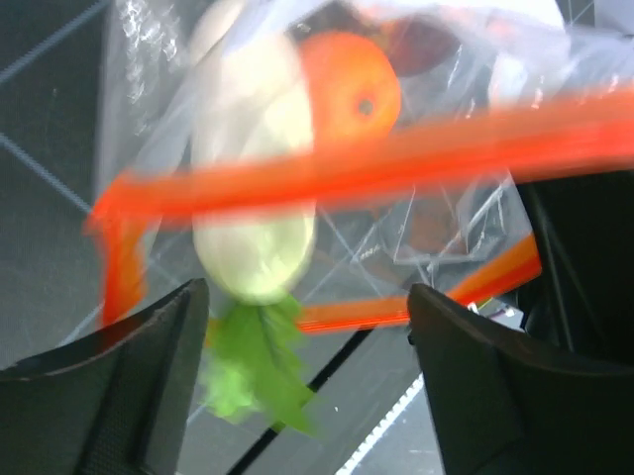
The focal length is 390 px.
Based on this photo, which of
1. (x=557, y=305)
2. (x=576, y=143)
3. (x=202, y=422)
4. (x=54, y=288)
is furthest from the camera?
(x=202, y=422)

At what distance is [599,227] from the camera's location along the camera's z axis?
8.5cm

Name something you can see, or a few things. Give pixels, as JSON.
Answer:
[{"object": "half-inserted radish", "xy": [256, 252]}]

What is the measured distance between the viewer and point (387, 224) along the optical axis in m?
0.319

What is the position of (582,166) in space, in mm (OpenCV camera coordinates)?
(55, -15, 80)

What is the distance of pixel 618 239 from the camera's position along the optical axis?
84 millimetres

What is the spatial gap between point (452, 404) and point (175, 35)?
0.666 feet

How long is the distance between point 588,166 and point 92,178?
208mm

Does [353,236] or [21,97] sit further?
[353,236]

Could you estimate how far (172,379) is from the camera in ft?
0.359

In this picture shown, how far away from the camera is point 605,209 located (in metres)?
0.082

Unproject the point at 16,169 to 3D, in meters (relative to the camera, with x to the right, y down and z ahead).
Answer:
(-0.140, -0.033, 0.179)

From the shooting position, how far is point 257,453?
328mm

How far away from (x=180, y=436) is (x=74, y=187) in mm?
141

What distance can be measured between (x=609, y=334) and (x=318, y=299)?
0.220 meters

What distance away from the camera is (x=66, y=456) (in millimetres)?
66

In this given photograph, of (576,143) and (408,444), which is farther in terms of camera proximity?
(408,444)

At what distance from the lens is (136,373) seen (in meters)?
0.087
